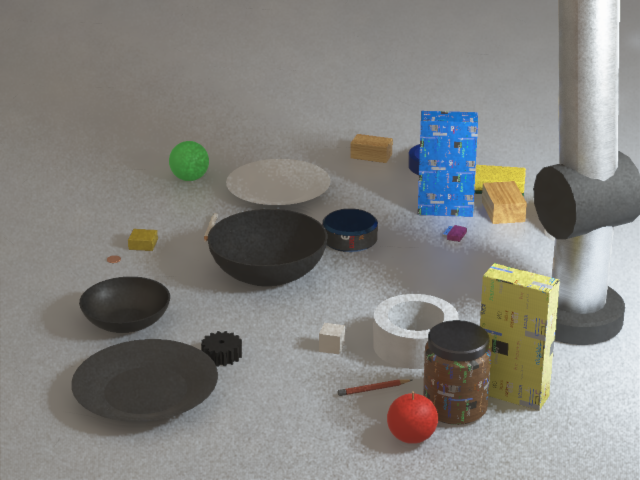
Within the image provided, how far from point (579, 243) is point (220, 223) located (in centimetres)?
54.3

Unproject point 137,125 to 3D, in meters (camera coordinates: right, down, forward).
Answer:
(-0.330, -0.207, 2.542)

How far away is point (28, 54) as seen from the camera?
2.854 meters

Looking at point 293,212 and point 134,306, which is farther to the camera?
point 293,212

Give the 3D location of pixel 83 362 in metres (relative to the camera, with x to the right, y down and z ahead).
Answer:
(-0.308, 0.159, 1.827)

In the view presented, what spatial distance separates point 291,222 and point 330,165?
0.299 metres

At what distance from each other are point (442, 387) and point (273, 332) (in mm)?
308

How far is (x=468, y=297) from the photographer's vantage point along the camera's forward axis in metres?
2.009

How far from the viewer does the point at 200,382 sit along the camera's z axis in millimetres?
1803

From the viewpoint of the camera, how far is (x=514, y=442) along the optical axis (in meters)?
1.708

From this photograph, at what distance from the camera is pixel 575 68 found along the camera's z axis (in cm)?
176.4

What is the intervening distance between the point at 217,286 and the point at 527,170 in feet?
2.063

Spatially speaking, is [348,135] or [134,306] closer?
[134,306]

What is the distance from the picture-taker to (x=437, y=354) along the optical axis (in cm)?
170.2

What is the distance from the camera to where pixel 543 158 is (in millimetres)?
2414

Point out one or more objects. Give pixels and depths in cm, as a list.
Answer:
- box (519, 333): 172.8 cm

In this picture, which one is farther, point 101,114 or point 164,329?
point 101,114

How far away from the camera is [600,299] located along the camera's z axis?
190.3cm
